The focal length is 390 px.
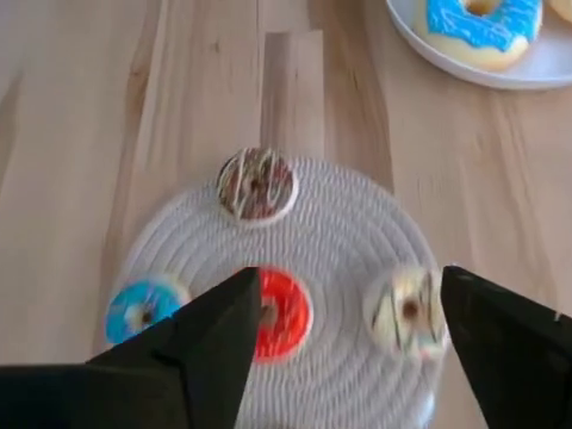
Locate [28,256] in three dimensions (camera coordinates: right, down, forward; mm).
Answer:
(-165, 27, 263)

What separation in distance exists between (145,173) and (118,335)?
0.110 m

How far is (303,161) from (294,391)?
13.5cm

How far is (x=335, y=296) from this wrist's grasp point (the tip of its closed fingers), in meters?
0.111

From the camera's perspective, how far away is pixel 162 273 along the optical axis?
0.768 ft

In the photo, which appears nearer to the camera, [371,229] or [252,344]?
[252,344]

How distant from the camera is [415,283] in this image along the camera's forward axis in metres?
0.191

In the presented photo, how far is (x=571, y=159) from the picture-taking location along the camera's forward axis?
0.225m

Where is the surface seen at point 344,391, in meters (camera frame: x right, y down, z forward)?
(0.031, 0.092, 0.197)

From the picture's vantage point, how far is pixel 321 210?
9.23 inches

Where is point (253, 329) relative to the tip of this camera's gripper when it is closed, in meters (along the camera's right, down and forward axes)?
(-0.028, 0.010, -0.011)

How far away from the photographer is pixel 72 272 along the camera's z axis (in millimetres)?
254

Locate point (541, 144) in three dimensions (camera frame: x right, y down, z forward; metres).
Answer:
(0.163, -0.044, 0.232)

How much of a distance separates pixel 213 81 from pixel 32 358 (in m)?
0.212

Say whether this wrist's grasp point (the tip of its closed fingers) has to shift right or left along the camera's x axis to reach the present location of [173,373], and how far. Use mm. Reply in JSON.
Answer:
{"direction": "left", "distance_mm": 36}

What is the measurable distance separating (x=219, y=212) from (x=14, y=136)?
17.7 centimetres

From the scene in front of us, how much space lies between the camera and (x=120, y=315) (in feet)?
0.702

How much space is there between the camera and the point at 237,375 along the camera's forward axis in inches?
3.36

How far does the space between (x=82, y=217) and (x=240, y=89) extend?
0.452ft

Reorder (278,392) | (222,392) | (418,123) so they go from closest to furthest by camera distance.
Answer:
1. (222,392)
2. (278,392)
3. (418,123)

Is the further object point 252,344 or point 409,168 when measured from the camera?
point 409,168

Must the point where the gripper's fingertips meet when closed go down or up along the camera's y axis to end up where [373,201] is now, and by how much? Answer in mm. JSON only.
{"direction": "up", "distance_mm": 27}

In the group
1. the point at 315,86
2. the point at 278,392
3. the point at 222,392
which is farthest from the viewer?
the point at 315,86

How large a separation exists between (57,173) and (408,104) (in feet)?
0.813

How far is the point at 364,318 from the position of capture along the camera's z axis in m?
0.208

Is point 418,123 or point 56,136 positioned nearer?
point 418,123

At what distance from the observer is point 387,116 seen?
10.10 inches
